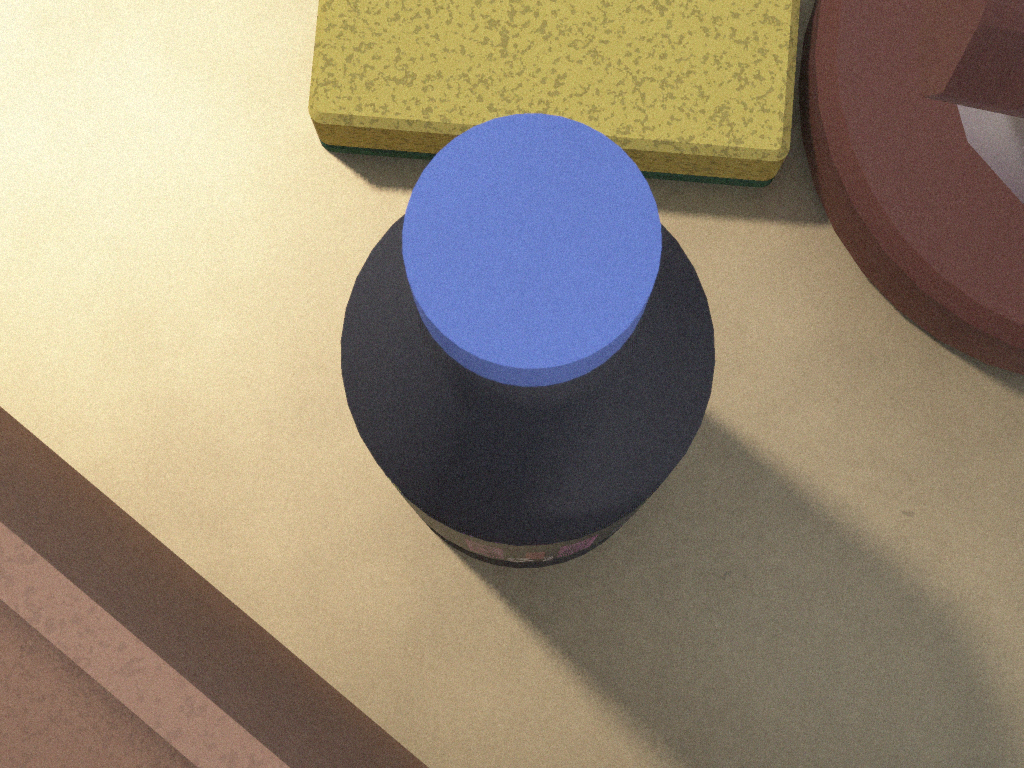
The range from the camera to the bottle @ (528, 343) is 24 cm.
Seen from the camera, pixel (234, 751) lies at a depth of 29 cm.
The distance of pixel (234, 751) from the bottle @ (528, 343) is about 9 cm.
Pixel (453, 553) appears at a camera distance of 47 cm.
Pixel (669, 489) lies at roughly 47 cm from the camera.
